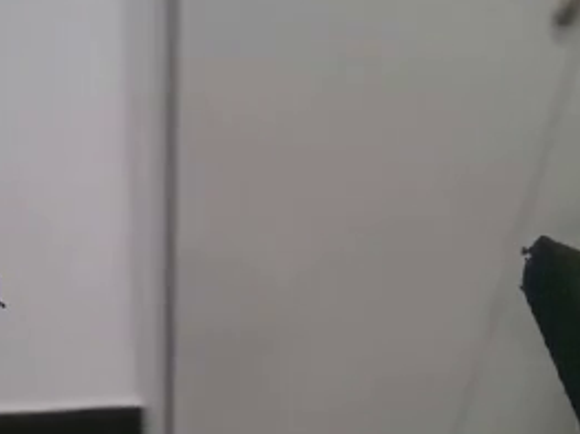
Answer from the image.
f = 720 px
**Question:** Which is closest to the camera between pixel (93, 126) and the cabinet at (360, 210)?
**Answer:** Between the cabinet at (360, 210) and pixel (93, 126), the nearer to the camera turns out to be the cabinet at (360, 210).

**Question:** Which is closest to the camera between pixel (435, 122) and pixel (122, 261)?
**Answer:** Between pixel (122, 261) and pixel (435, 122), the nearer to the camera turns out to be pixel (435, 122).

**Question:** Which is closest to the camera between pixel (215, 148) and pixel (27, 408)?
**Answer:** Between pixel (27, 408) and pixel (215, 148), the nearer to the camera turns out to be pixel (215, 148).

**Question:** From this vantage point, how far off is pixel (567, 47) in metres?
**Answer:** Relative to the camera, pixel (567, 47) sits at a depth of 0.508 meters.

**Question:** Please tell me the depth of pixel (201, 199) as seen from the camera. In metres, please.
**Answer:** Along the camera's viewing axis, pixel (201, 199) is 0.481 meters out.

**Question:** How far is pixel (435, 122) away from the cabinet at (360, 210) in metres?
**Answer:** From pixel (435, 122) to the cabinet at (360, 210) it is 0.078 meters.

